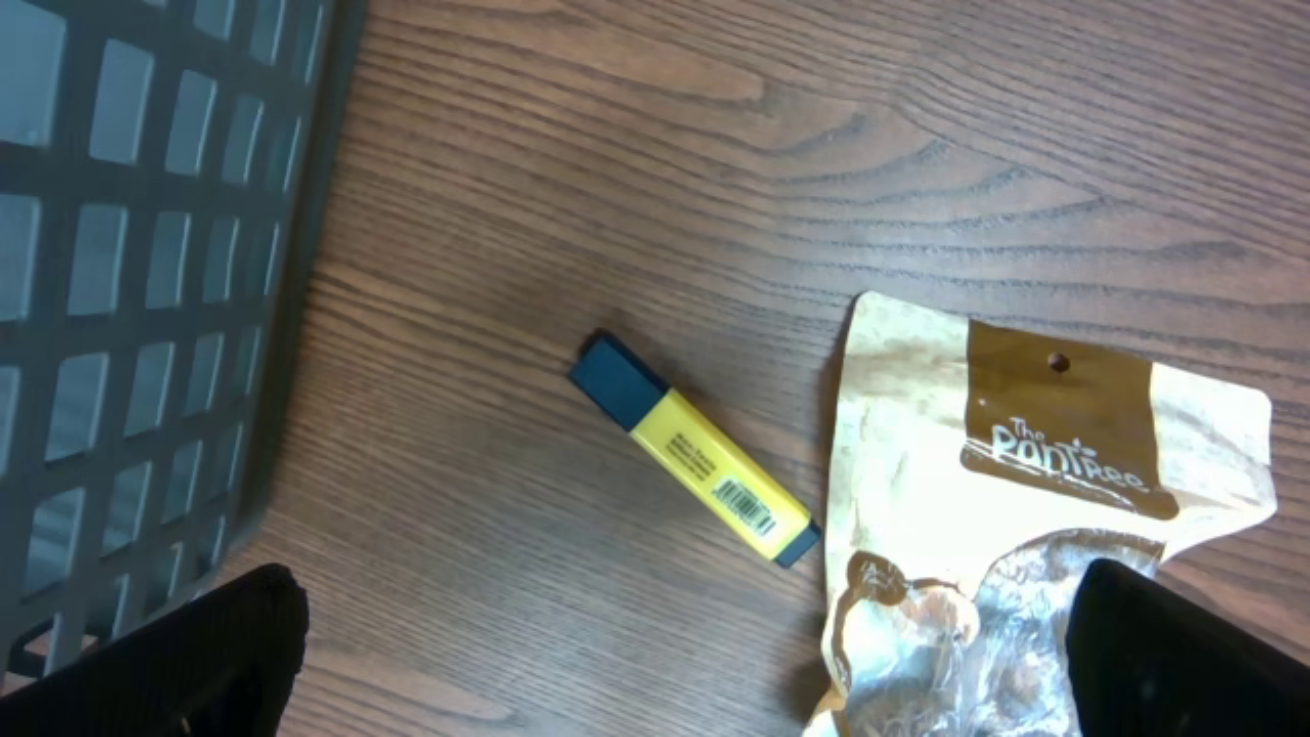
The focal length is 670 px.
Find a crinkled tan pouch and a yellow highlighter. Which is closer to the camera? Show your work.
Crinkled tan pouch: pixel (1038, 453), depth ≈ 22.5 cm
Yellow highlighter: pixel (617, 379), depth ≈ 25.2 cm
Depths: 22.5 < 25.2
Closer to the camera: crinkled tan pouch
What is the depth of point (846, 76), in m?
0.247
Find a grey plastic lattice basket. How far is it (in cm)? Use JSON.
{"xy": [175, 95], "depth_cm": 16.0}
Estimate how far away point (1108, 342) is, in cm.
25.1
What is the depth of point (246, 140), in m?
0.193
